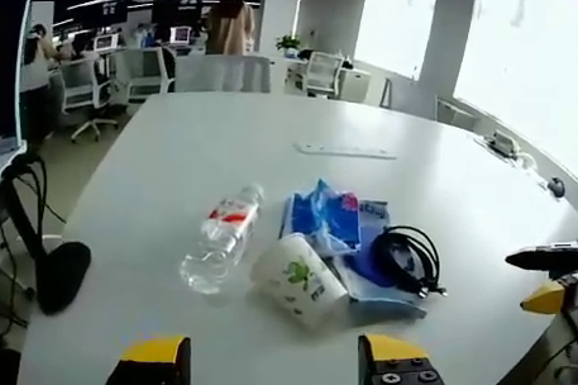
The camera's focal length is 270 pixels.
Relative to the bottle near column 209, row 262, where is the white paper cup near column 290, row 274 along the camera's left/right, up/down and forward/back axes? (in mm) Roughly is fine.
right 85 millimeters, then down 5 millimeters, then back 35 millimeters
Quick check: is the white paper cup less than 74 millimeters wide? (Y/N)
Y
